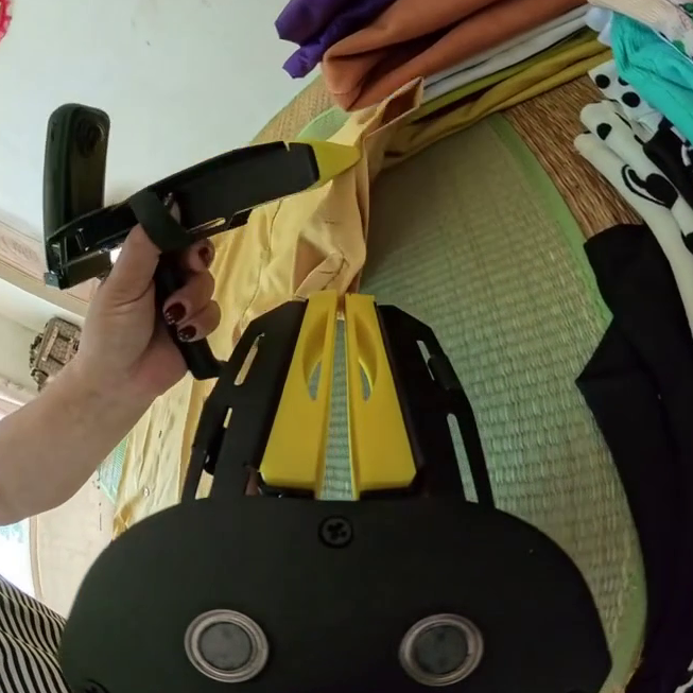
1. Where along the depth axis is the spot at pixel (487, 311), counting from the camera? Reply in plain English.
I'd estimate 0.162 metres.
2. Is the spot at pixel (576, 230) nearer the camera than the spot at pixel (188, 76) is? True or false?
true
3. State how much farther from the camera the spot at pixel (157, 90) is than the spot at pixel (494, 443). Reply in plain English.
0.347 metres, approximately.
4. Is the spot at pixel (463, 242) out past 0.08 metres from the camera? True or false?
true
